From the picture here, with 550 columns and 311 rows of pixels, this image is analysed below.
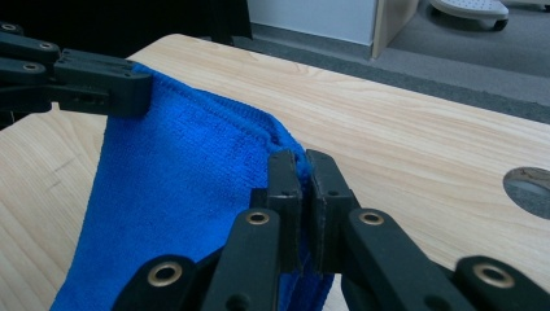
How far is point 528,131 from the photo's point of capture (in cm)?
25.6

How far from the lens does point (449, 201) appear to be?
8.65 inches

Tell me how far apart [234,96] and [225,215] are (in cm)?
26.8

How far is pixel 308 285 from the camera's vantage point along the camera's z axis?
0.087m

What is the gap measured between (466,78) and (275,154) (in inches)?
56.23

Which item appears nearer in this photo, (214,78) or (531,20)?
(214,78)

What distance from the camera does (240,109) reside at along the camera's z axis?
0.400ft

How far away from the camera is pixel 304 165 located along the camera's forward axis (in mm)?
95

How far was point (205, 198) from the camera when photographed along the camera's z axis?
0.368ft

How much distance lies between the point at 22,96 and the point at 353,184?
8.62 inches

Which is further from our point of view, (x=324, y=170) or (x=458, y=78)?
(x=458, y=78)

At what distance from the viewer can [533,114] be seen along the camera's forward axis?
1.027 meters

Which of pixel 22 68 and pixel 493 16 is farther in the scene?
pixel 493 16

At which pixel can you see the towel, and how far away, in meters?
(182, 188), 0.121 meters

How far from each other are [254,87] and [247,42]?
4.818ft

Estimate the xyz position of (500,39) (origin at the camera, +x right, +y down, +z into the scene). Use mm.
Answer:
(1100, -565, 1365)

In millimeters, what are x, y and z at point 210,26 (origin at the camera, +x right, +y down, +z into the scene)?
(-293, -593, 1293)

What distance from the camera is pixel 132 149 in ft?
0.461
